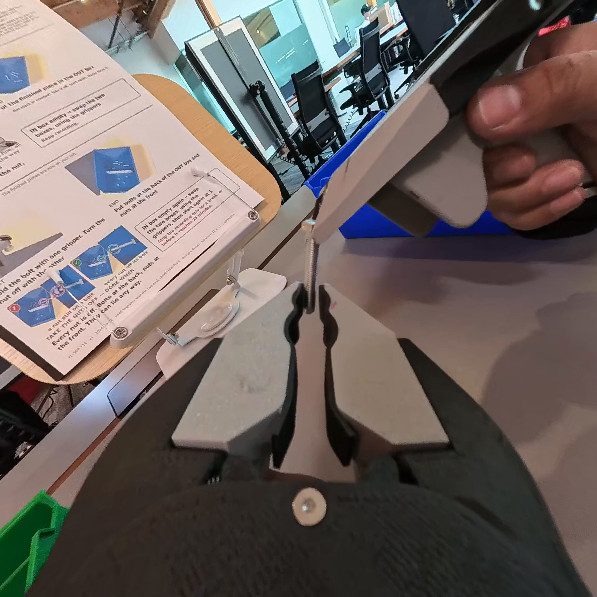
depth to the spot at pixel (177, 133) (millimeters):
364
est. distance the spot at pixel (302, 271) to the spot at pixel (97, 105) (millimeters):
310
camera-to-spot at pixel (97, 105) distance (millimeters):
344
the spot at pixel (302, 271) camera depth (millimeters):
441
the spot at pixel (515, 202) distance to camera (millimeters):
138
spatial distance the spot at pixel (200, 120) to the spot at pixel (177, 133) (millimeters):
38
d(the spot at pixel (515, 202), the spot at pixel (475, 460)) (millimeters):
136
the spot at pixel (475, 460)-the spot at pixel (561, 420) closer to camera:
spot at pixel (475, 460)
